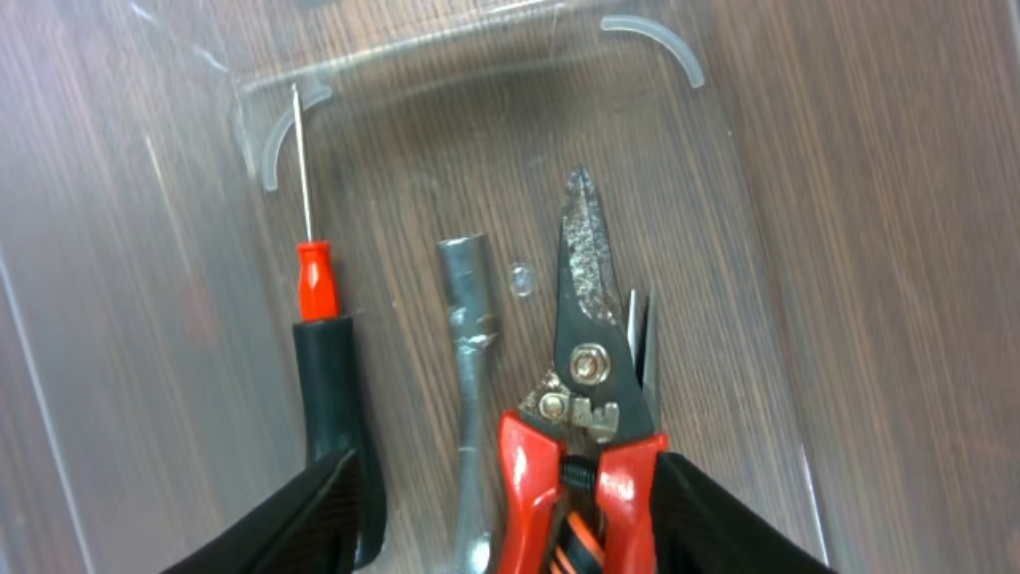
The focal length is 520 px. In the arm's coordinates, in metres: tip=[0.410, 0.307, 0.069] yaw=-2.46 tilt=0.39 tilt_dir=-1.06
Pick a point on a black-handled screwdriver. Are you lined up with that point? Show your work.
Black-handled screwdriver: pixel (324, 332)
Where the gripper would land: (490, 380)
Error right in the picture ≈ -0.050 m
Error up in the picture ≈ 0.018 m
Picture right, in the arm's axes = (cos(yaw), sin(yaw)) = (cos(-2.46), sin(-2.46)) = (-0.777, -0.630)
Picture up, in the arm's axes = (-sin(yaw), cos(yaw)) = (0.630, -0.777)
Move = error right × picture right + error up × picture up = -0.050 × (-0.777, -0.630) + 0.018 × (0.630, -0.777) = (0.050, 0.018) m
Target = tip + move = (0.410, 0.307) + (0.050, 0.018) = (0.460, 0.325) m
Length of the move = √(0.050² + 0.018²) = 0.053 m
Lined up (within 0.02 m)? 0.053 ≥ 0.02, so no
